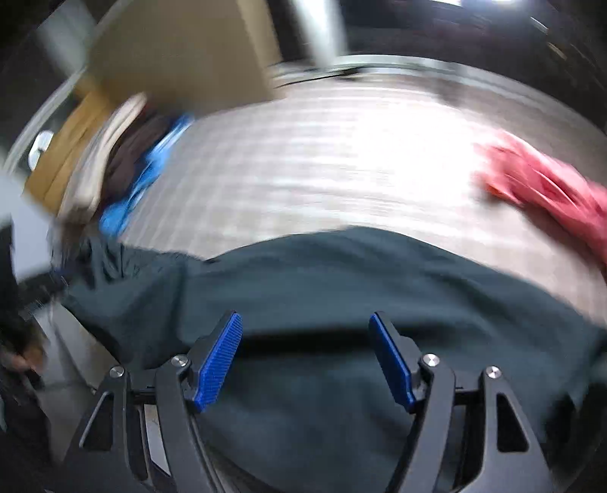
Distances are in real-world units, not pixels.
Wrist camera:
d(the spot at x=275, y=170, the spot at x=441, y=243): 18.7 centimetres
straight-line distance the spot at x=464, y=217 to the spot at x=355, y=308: 13.0 centimetres
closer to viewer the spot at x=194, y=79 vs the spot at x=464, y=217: the spot at x=464, y=217
